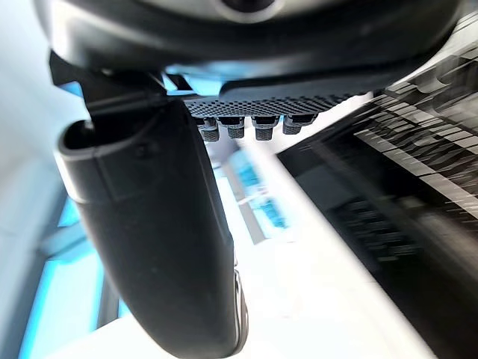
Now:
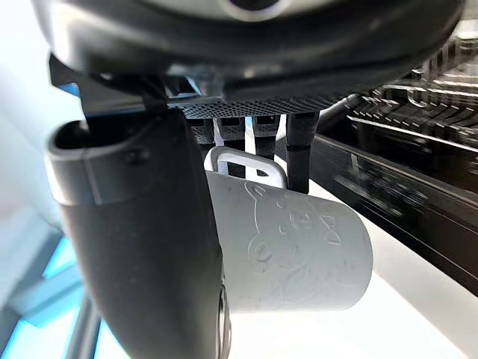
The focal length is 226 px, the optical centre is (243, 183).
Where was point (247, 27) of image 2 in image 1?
on the gripper
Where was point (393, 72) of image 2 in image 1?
on the gripper
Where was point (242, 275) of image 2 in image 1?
out of view
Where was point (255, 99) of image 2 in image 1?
on the gripper
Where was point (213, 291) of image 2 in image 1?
on the gripper
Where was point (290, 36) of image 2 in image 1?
on the gripper
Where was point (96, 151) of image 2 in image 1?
on the gripper
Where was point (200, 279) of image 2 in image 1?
on the gripper
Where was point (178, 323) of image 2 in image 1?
on the gripper
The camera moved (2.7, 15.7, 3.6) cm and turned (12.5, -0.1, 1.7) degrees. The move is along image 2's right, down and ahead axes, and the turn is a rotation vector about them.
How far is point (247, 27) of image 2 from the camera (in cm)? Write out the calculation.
In image 1: it moves with the camera, so can't triangulate
Depth ≈ 4.1 cm
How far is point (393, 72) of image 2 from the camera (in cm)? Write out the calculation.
In image 1: it moves with the camera, so can't triangulate
Depth ≈ 5.2 cm
